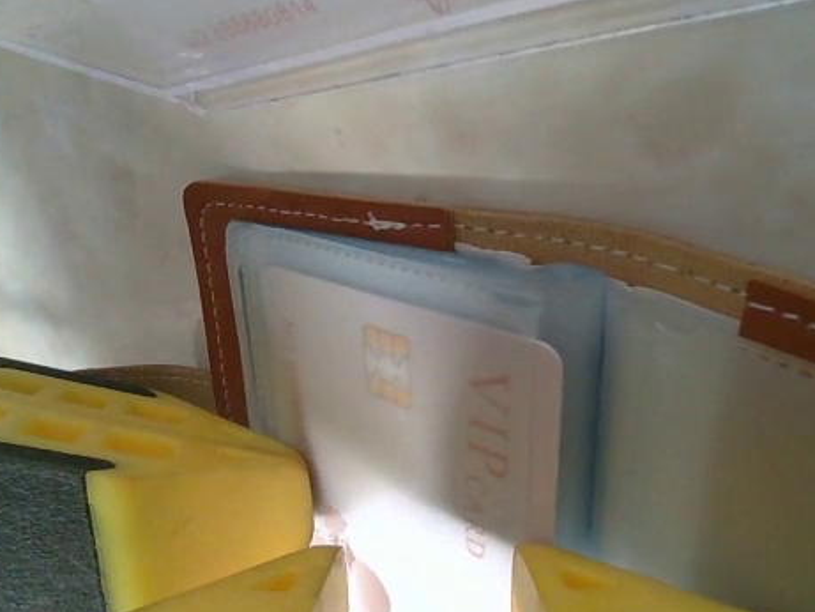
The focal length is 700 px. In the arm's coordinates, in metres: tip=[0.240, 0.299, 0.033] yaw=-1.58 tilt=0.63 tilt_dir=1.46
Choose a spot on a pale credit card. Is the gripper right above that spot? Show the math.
Pale credit card: pixel (419, 413)
Where the gripper would land: (465, 543)
Gap right in the image: about -0.009 m
Gap up in the image: about 0.018 m
Image right, in the arm's axes = (cos(yaw), sin(yaw)) = (cos(-1.58), sin(-1.58)) = (-0.009, -1.000)
Image up, in the arm's axes = (-sin(yaw), cos(yaw)) = (1.000, -0.009)
Move = gap right * image right + gap up * image up = -0.009 * (-0.009, -1.000) + 0.018 * (1.000, -0.009) = (0.018, 0.009) m
New position = tip + move = (0.240, 0.299) + (0.018, 0.009) = (0.258, 0.308) m
Length of the move = sqrt(0.018^2 + 0.009^2) = 0.02012 m
Lined up (within 0.02 m)? 0.02012 >= 0.02, so no
